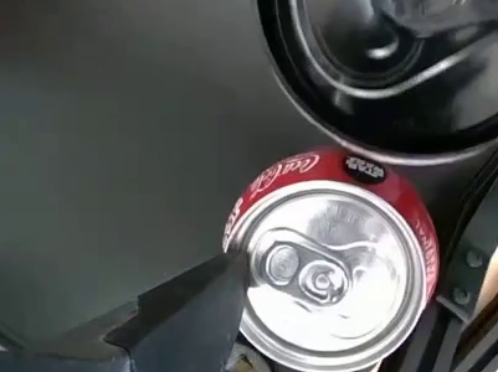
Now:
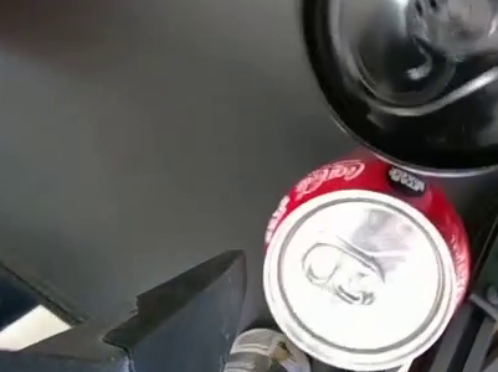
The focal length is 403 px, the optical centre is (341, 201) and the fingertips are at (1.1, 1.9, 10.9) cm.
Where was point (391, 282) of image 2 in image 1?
[359, 277]
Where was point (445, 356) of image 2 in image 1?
[414, 358]
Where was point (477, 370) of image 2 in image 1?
[446, 370]
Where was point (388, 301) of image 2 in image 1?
[355, 299]
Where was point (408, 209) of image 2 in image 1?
[371, 198]
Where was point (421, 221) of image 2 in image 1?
[387, 210]
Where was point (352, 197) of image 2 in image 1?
[309, 189]
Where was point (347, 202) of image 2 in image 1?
[304, 196]
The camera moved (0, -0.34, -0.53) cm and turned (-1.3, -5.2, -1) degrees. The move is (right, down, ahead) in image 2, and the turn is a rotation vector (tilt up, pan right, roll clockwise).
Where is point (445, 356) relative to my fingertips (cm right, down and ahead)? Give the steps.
Match in image 1: (414, 358)
Lens distortion: small
Without the rotation = (414, 358) rotated by (1.3, 5.2, 1) degrees = (449, 352)
Disparity in x = 449 − 445 = 4 px, too small to triangulate
Depth by eye ≈ 16.4 cm
Right of the camera = (x − centre x) × depth ÷ focal length = (445 − 341) × 16.4 ÷ 403 = 4.2 cm
Down from the camera = (y − centre y) × depth ÷ focal length = (356 − 201) × 16.4 ÷ 403 = 6.3 cm
From the fingertips = (right, down, depth) − fingertips = (4.2, 6.3, 16.4) − (1.1, 1.9, 10.9) = (3.1, 4.4, 5.5) cm
Between the fingers? no
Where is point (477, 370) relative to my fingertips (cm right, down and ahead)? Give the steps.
Match in image 1: (446, 370)
Lens distortion: small
Without the rotation = (446, 370) rotated by (1.3, 5.2, 1) degrees = (482, 366)
Disparity in x = 482 − 477 = 5 px, too small to triangulate
Depth by eye ≈ 16.3 cm
Right of the camera = (x − centre x) × depth ÷ focal length = (477 − 341) × 16.3 ÷ 403 = 5.5 cm
Down from the camera = (y − centre y) × depth ÷ focal length = (370 − 201) × 16.3 ÷ 403 = 6.8 cm
From the fingertips = (right, down, depth) − fingertips = (5.5, 6.8, 16.3) − (1.1, 1.9, 10.9) = (4.4, 4.9, 5.4) cm
Between the fingers? no
